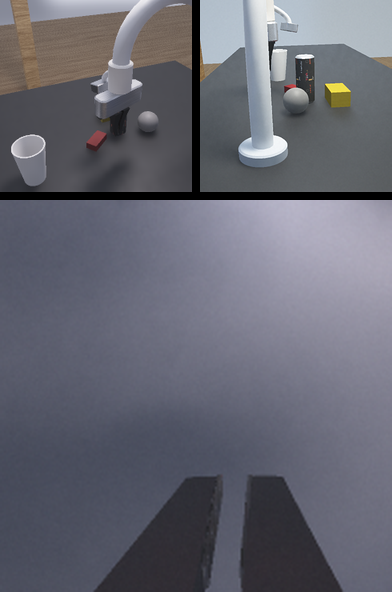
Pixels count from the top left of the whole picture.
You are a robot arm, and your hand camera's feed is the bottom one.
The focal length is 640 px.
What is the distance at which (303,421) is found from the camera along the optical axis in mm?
208

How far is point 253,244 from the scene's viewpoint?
0.190 metres

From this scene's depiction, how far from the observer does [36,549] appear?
24.1cm

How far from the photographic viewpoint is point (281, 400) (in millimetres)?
207

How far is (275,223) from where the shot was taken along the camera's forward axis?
18.6cm

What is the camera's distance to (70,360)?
0.211 metres
